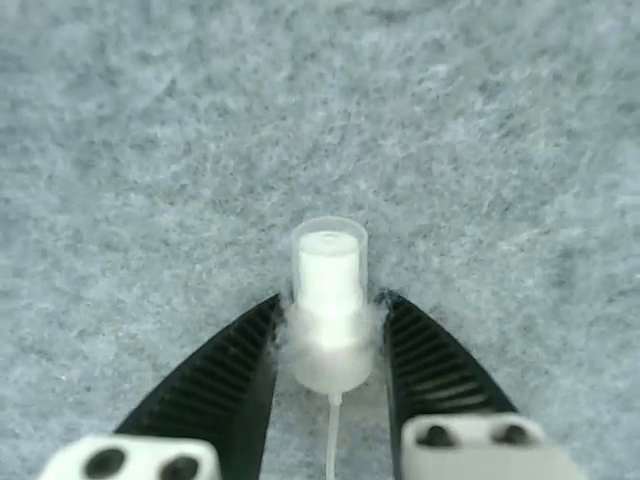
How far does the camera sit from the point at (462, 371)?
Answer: Looks like 3.6 in.
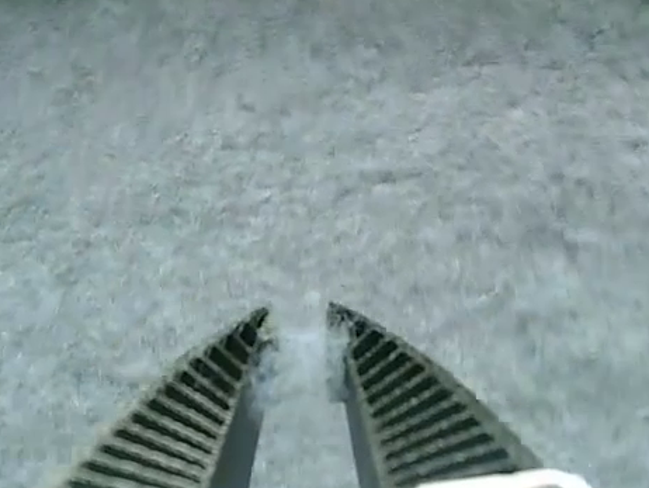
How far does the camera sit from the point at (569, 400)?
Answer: Looks like 8.0 in.
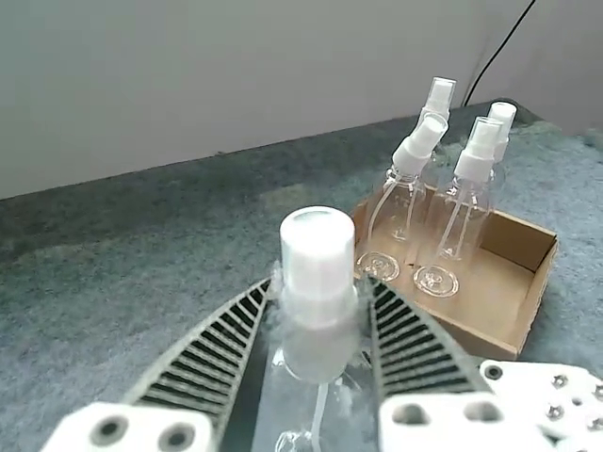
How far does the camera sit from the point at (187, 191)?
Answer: Looks like 17.8 in.
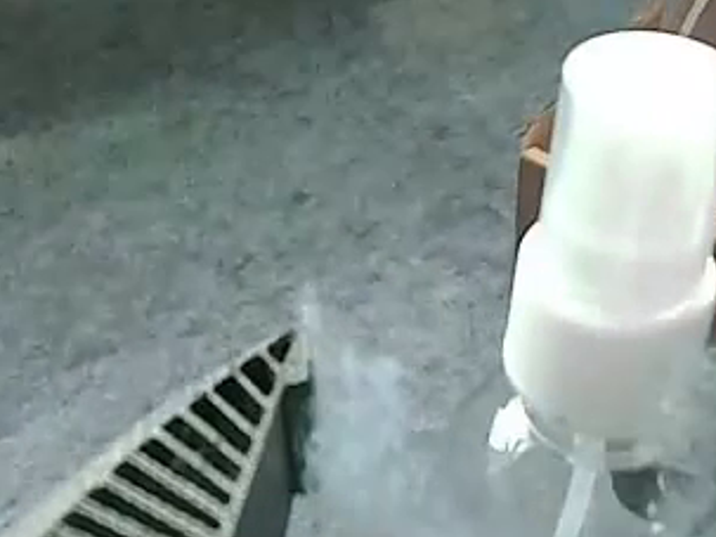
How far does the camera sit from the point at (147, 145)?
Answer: Looks like 15.0 in.
